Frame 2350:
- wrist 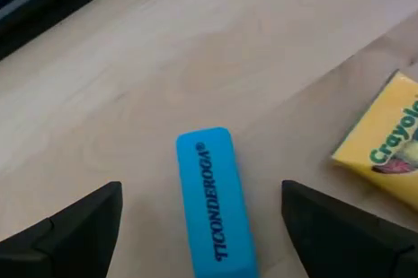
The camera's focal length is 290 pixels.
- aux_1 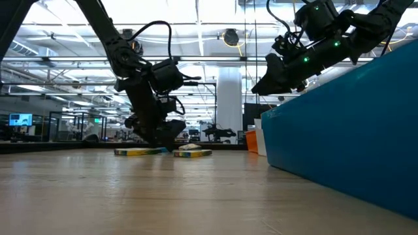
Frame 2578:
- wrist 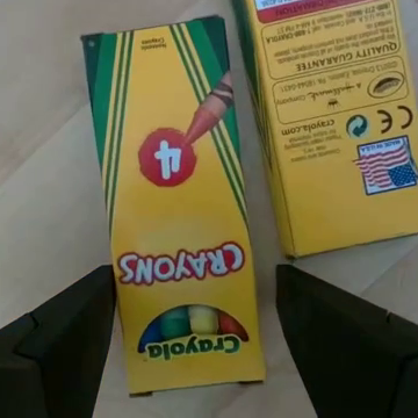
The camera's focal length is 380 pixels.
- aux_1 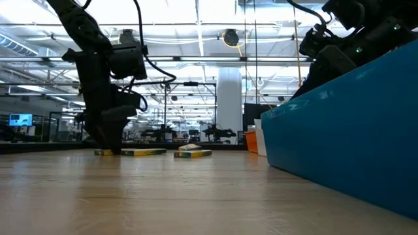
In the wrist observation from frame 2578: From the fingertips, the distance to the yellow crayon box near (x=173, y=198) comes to 1.1 inches.
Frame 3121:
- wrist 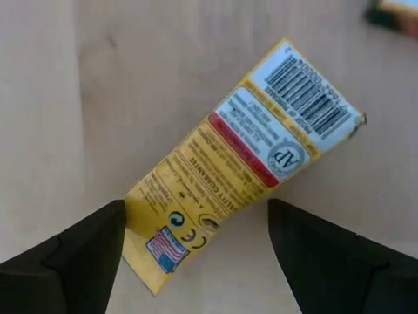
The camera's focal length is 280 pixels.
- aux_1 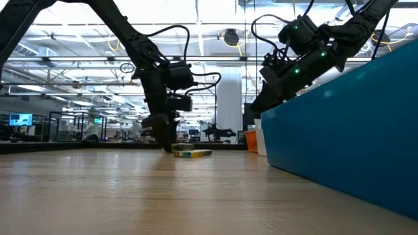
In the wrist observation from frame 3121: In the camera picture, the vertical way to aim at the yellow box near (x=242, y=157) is up.
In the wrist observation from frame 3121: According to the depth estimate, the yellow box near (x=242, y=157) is 3.3 inches from the camera.
